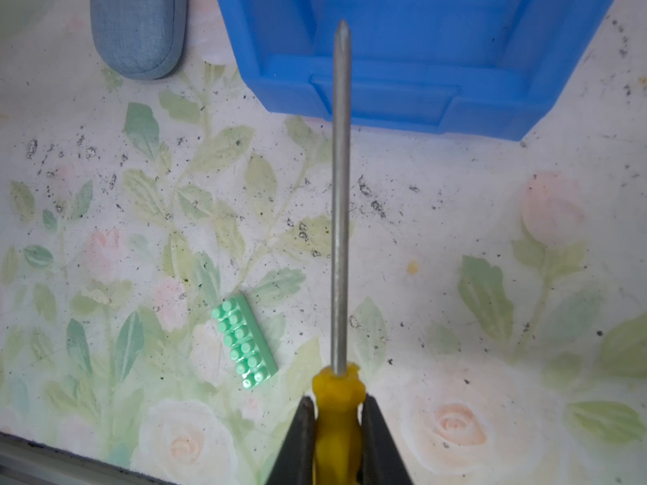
Q1. Does the small green studded strip surpass 10 mm in width? (yes/no)
A1. yes

Q2. distance camera the blue bin
A2. 138 mm

Q3. Along the viewing direction, how far away is the small green studded strip?
A3. 186 mm

